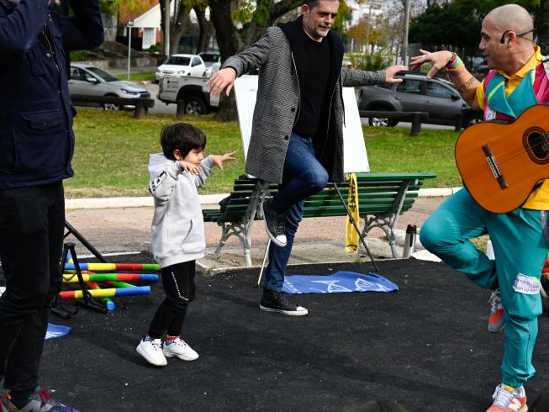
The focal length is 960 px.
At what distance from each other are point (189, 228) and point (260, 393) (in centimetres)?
100

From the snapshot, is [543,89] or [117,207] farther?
[117,207]

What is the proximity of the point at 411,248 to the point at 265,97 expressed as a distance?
2.78 meters

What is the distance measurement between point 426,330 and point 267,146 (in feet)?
5.32

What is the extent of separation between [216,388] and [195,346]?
743 millimetres

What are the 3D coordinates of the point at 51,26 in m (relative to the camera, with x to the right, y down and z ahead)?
(-1.00, -0.80, 4.30)

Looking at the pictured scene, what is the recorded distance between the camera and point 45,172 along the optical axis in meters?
4.19

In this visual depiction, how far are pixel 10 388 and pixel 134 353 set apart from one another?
1.25 m

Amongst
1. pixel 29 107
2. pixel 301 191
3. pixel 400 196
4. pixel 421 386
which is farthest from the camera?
pixel 400 196

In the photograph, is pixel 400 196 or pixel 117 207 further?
pixel 117 207

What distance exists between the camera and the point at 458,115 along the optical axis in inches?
988

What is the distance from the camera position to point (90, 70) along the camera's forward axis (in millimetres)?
31308

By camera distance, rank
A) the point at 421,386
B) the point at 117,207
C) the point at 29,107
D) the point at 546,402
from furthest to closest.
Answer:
1. the point at 117,207
2. the point at 421,386
3. the point at 29,107
4. the point at 546,402

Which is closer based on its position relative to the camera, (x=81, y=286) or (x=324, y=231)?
(x=81, y=286)

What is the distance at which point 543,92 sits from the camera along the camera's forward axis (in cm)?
472

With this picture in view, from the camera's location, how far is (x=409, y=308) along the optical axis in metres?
6.94

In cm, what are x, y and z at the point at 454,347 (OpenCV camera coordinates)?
(113, 89, 602)

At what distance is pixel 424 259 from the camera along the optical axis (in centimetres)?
857

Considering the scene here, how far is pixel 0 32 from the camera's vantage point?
3837mm

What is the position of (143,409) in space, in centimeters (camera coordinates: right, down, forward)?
(-65, 101, 477)

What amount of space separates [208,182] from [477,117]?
15.5m

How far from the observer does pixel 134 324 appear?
6247 mm

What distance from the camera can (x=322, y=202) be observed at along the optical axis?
27.4 ft
